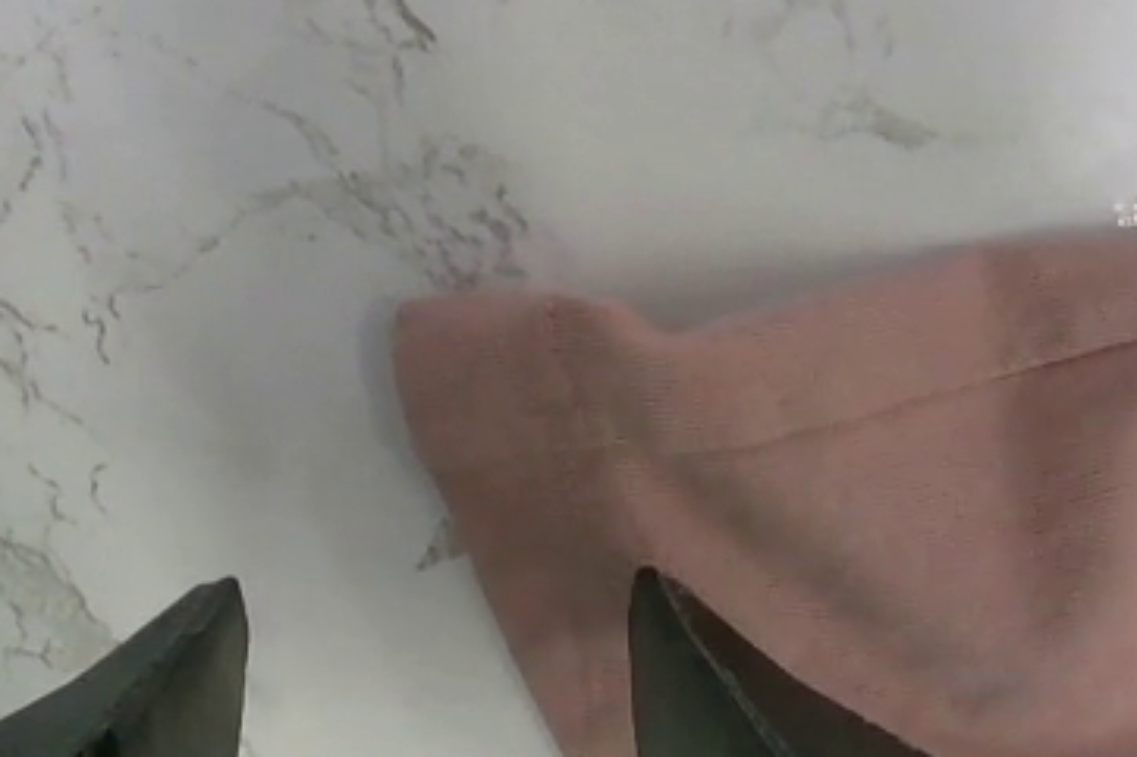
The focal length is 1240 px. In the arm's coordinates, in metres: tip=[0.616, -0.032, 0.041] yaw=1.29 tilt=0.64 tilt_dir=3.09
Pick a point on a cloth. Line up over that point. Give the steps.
Cloth: at (1072, 507)
Where the gripper would land: (459, 549)
Offset right in the image ~ 0.078 m
Offset up in the image ~ 0.010 m
Image right, in the arm's axes = (cos(yaw), sin(yaw)) = (cos(1.29), sin(1.29)) = (0.277, 0.961)
Image up, in the arm's axes = (-sin(yaw), cos(yaw)) = (-0.961, 0.277)
Move = offset right * image right + offset up * image up = 0.078 * (0.277, 0.961) + 0.010 * (-0.961, 0.277) = (0.012, 0.078) m
New position = tip + move = (0.616, -0.032) + (0.012, 0.078) = (0.628, 0.046) m
Length of the move = sqrt(0.012**2 + 0.078**2) = 0.079 m
Lined up before the move (within 0.02 m)? 0.079 >= 0.02, so no
